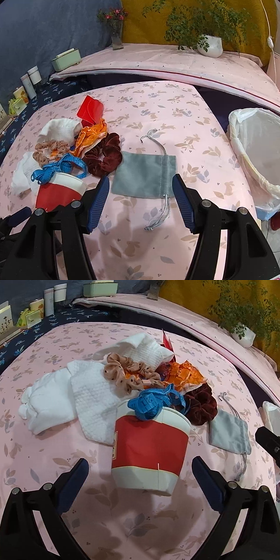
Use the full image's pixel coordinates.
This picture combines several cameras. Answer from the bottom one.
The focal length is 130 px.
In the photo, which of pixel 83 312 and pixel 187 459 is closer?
pixel 187 459

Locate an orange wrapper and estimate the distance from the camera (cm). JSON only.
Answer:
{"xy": [184, 374], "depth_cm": 16.9}

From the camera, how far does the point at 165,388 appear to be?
0.151 m

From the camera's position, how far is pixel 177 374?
16.9cm

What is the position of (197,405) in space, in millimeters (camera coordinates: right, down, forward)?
(77, -19, 168)

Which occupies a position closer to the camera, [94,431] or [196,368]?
[94,431]

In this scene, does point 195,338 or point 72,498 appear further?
point 195,338

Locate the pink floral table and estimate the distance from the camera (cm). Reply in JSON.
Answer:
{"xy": [30, 473], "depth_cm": 10.4}

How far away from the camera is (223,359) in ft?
1.183

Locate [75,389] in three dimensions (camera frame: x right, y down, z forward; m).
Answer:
(-0.068, -0.032, 0.125)

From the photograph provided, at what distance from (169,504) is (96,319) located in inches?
27.91

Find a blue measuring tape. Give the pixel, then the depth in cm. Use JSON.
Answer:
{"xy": [154, 403], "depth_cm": 10.4}

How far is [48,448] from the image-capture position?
4.94 inches

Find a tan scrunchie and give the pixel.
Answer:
[125, 374]

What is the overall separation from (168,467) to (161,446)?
0.020 metres

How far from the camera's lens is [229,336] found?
558mm

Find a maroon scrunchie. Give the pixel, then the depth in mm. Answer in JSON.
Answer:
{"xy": [201, 407], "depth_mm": 172}

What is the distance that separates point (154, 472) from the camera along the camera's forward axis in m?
0.096

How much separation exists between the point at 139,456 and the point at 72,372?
121mm

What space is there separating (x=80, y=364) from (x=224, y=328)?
0.876 metres

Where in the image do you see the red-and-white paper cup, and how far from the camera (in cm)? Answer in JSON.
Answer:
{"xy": [149, 450], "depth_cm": 10.8}

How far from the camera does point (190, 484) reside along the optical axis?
134 mm

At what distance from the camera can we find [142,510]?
0.370ft
